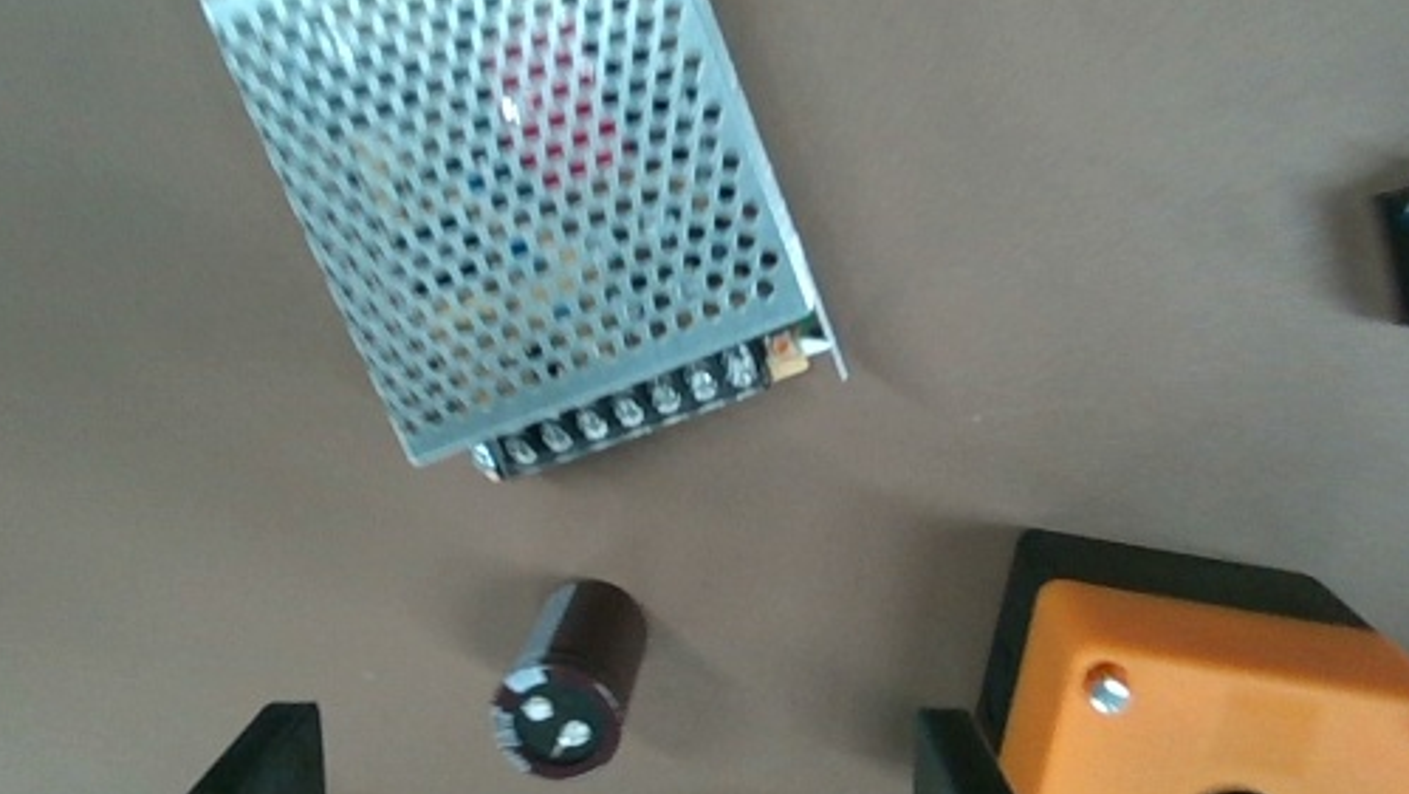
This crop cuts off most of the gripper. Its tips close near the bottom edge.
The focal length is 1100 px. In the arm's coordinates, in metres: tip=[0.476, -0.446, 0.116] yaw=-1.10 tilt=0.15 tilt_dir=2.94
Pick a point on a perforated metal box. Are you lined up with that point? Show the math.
Perforated metal box: pixel (487, 74)
Spot straight below the gripper: (687, 515)
Offset right in the image ≈ -0.034 m
Offset up in the image ≈ 0.107 m
Image right, in the arm's axes = (cos(yaw), sin(yaw)) = (cos(-1.10), sin(-1.10)) = (0.454, -0.891)
Image up, in the arm's axes = (-sin(yaw), cos(yaw)) = (0.891, 0.454)
Move = offset right · image right + offset up · image up = -0.034 · (0.454, -0.891) + 0.107 · (0.891, 0.454) = (0.080, 0.079) m
Target = tip + move = (0.476, -0.446) + (0.080, 0.079) = (0.556, -0.367) m
Distance to move = √(0.080² + 0.079²) = 0.112 m
Lined up (within 0.02 m)? 0.112 ≥ 0.02, so no
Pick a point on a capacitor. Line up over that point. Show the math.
Capacitor: pixel (560, 702)
Spot straight below the gripper: (687, 515)
Offset right in the image ≈ -0.024 m
Offset up in the image ≈ -0.026 m
Image right, in the arm's axes = (cos(yaw), sin(yaw)) = (cos(-1.10), sin(-1.10)) = (0.454, -0.891)
Image up, in the arm's axes = (-sin(yaw), cos(yaw)) = (0.891, 0.454)
Move = offset right · image right + offset up · image up = -0.024 · (0.454, -0.891) + (-0.026) · (0.891, 0.454) = (-0.034, 0.010) m
Target = tip + move = (0.476, -0.446) + (-0.034, 0.010) = (0.442, -0.436) m
Distance to move = √((-0.034)² + 0.010²) = 0.035 m
Lined up before moving (within 0.02 m)? 0.035 ≥ 0.02, so no
